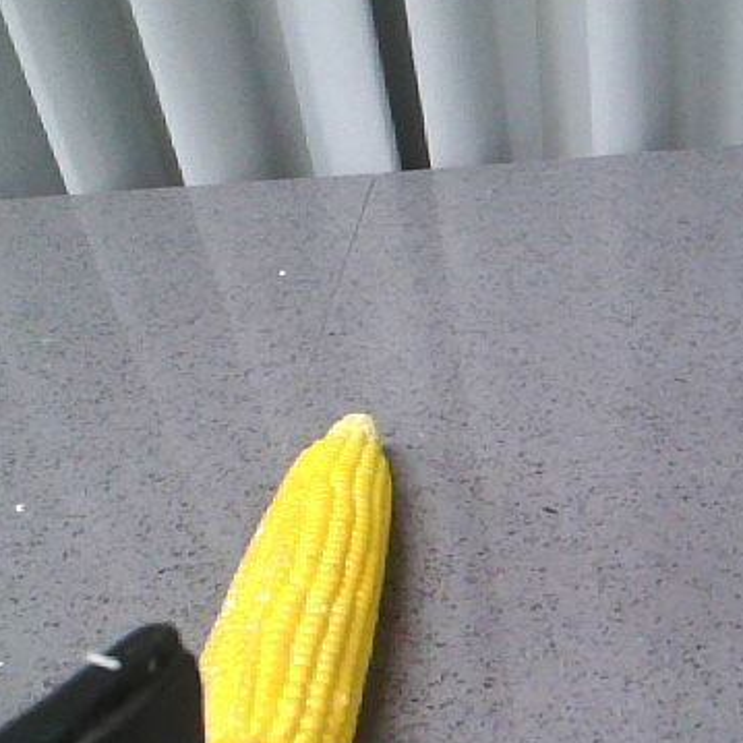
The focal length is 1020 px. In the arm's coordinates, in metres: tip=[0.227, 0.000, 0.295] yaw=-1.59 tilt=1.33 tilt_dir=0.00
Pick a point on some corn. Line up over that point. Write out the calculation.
Corn: at (284, 661)
Spot straight below the gripper: below the picture
Error right in the picture ~ -0.090 m
Error up in the picture ~ 0.130 m
Picture right, in the arm's axes = (cos(yaw), sin(yaw)) = (cos(-1.59), sin(-1.59)) = (-0.019, -1.000)
Picture up, in the arm's axes = (-sin(yaw), cos(yaw)) = (1.000, -0.019)
Move = error right * picture right + error up * picture up = -0.090 * (-0.019, -1.000) + 0.130 * (1.000, -0.019) = (0.132, 0.088) m
Goal = tip + move = (0.227, 0.000) + (0.132, 0.088) = (0.359, 0.088) m
Length of the move = sqrt(0.132**2 + 0.088**2) = 0.159 m
Already lined up (within 0.02 m)? 0.159 >= 0.02, so no
